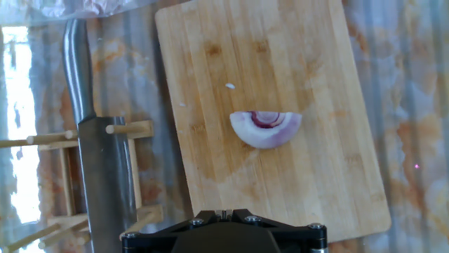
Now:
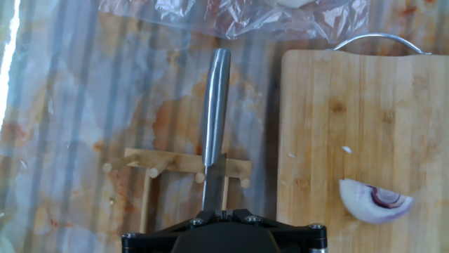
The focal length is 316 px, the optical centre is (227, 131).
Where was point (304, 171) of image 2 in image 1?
[196, 116]
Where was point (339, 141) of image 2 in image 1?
[222, 80]
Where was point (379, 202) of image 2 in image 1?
[261, 124]
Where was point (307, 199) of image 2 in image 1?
[206, 141]
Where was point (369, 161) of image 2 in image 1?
[254, 92]
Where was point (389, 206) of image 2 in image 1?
[271, 126]
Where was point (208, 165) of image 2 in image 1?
[78, 122]
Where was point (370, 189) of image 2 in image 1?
[249, 114]
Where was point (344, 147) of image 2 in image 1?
[227, 85]
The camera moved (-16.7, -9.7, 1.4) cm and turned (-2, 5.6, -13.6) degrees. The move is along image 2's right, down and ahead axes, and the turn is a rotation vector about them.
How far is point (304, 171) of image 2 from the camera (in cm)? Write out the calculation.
In image 1: (196, 116)
Lens distortion: small
With the camera's turn undone = (196, 116) rotated by (2, -5.6, 13.6) degrees = (170, 94)
Parallax in x = 170 − 304 = -134 px
Pixels from centre = 170 − 227 = -57 px
Depth = (focal length × move right − pixels from centre × move ahead) ÷ parallax = (316 × (-16.7) − (-57) × 1.4) ÷ (-134) = (-5277.2 − (-79.8)) ÷ (-134) = -5197.4 ÷ (-134) = 38.8 cm
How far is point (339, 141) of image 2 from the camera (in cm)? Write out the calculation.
In image 1: (222, 80)
Lens distortion: small
With the camera's turn undone = (222, 80) rotated by (2, -5.6, 13.6) degrees = (205, 65)
Parallax in x = 205 − 339 = -134 px
Pixels from centre = 205 − 227 = -22 px
Depth = (focal length × move right − pixels from centre × move ahead) ÷ parallax = (316 × (-16.7) − (-22) × 1.4) ÷ (-134) = (-5277.2 − (-30.8)) ÷ (-134) = -5246.4 ÷ (-134) = 39.2 cm
